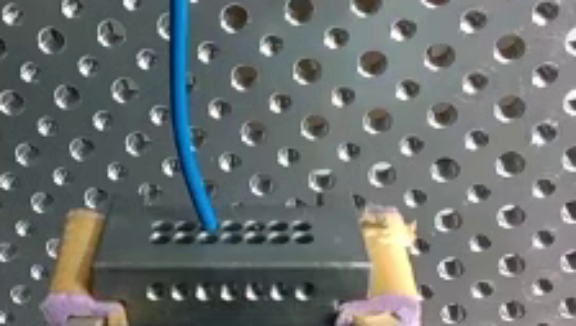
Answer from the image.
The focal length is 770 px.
Q1. distance from camera to the point at 14,237? Measure in m.
A1. Around 0.281 m.

Q2. How far off is the point at 281,163 from the point at 168,157? Measure in m.
A2. It comes to 0.039 m.

Q3. Is the point at 374,109 in excess of 0.11 m from the lens? Answer yes or no.
A3. Yes

Q4. How far is the point at 335,145 from where the picture was taken? Measure in m.
A4. The camera is 0.259 m from the point at 335,145.

Q5. Say the depth of the point at 209,70. Measure in m.
A5. About 0.246 m from the camera.

Q6. The point at 374,109 from the point at 129,98, distance? Measure in m.
A6. Around 0.080 m.

Q7. I need to know: is the point at 168,157 over 0.45 m from the camera? Answer yes or no.
A7. No

